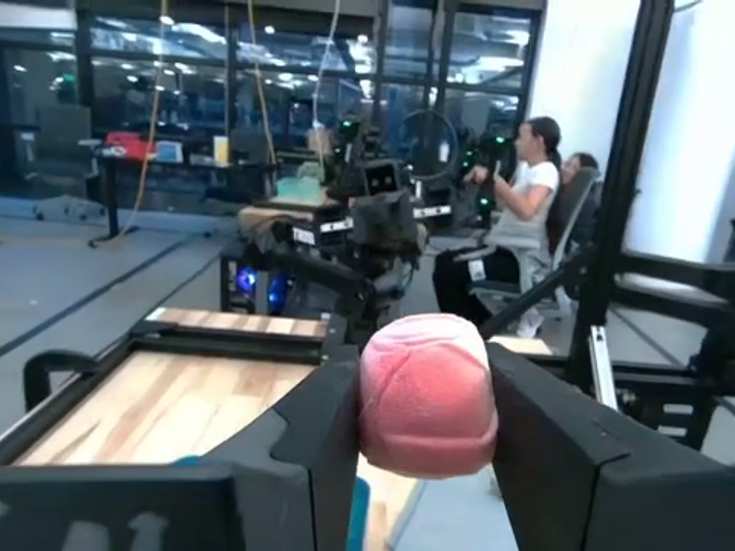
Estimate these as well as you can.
Input: Do you think pixel (x=290, y=404) or pixel (x=3, y=326) is closer to the camera?
Output: Of pixel (x=290, y=404) and pixel (x=3, y=326), the shallower in depth is pixel (x=290, y=404).
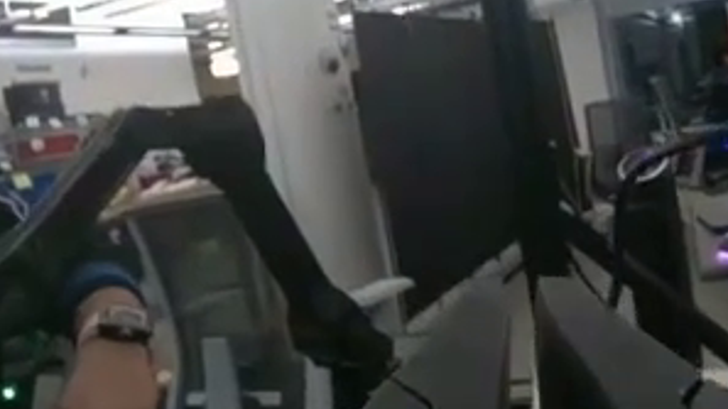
Input: Do you think pixel (x=270, y=383) or pixel (x=322, y=121) is closer to the camera?
Output: Of pixel (x=270, y=383) and pixel (x=322, y=121), the shallower in depth is pixel (x=270, y=383).
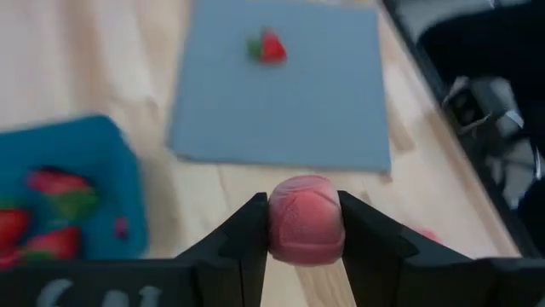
Input: Do you think pixel (x=467, y=154) or pixel (x=351, y=223) is closer to the camera?
Output: Of pixel (x=467, y=154) and pixel (x=351, y=223), the shallower in depth is pixel (x=351, y=223).
